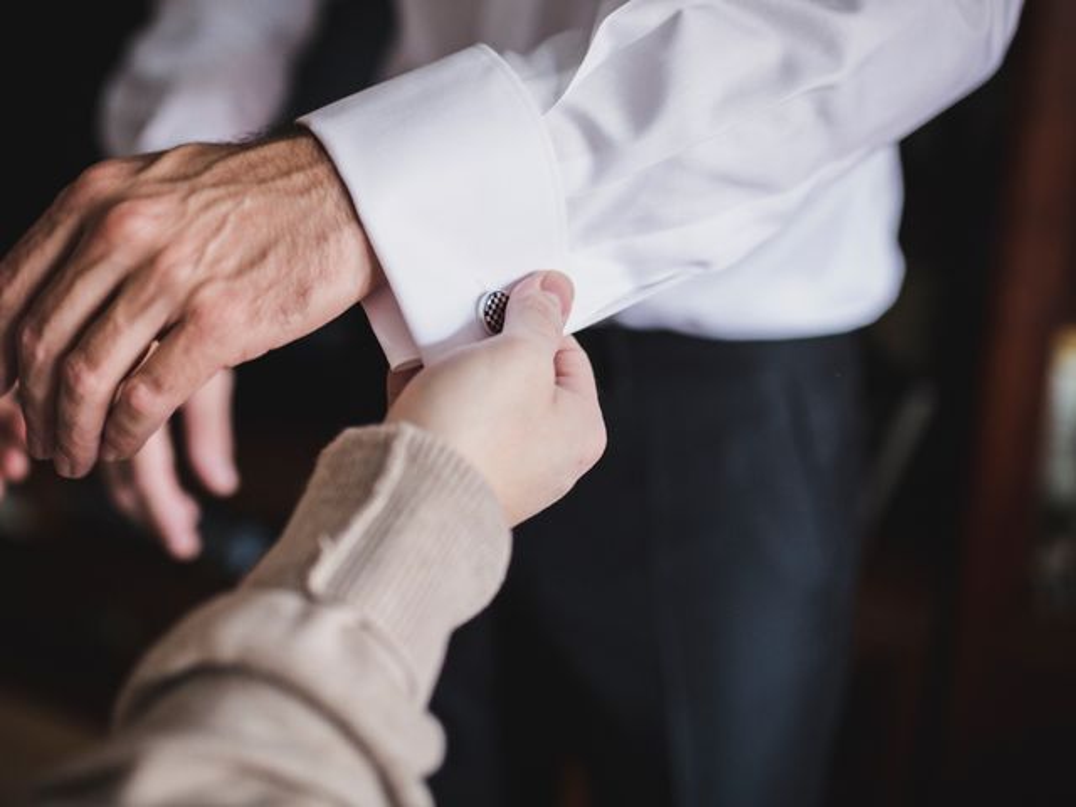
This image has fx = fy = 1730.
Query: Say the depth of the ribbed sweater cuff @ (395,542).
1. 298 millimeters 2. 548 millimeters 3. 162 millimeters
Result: 2
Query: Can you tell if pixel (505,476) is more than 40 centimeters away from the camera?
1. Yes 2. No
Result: 1
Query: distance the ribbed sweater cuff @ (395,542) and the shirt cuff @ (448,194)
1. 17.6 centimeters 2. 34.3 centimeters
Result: 1
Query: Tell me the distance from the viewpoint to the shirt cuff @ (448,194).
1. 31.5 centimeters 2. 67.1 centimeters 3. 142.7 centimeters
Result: 2
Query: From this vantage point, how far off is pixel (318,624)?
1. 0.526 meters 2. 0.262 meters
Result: 1
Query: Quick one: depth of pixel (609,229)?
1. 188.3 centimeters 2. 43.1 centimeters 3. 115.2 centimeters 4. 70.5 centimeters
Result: 4
